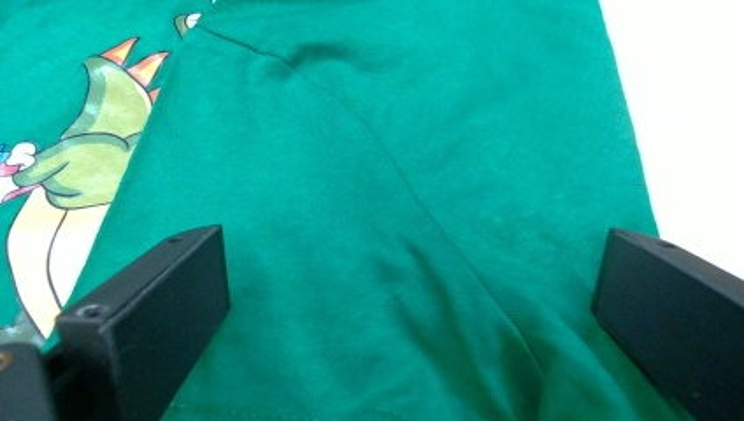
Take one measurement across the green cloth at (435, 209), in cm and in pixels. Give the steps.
Real size ≈ 14.4 cm
Edge pixels: (109, 211), (649, 208)
Size in the image = √((649 − 109)² + (211 − 208)²) = 540 px
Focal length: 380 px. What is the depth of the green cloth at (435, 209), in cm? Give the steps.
Distance from the camera = focal length × real size ÷ size in the image = 380 × 14.4 ÷ 540 = 10.1 cm
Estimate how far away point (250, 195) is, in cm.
9.3
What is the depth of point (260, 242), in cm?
8.8
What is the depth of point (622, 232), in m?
0.077
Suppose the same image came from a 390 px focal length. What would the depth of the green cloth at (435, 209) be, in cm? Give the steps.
Distance from the camera = focal length × real size ÷ size in the image = 390 × 14.4 ÷ 540 = 10.4 cm
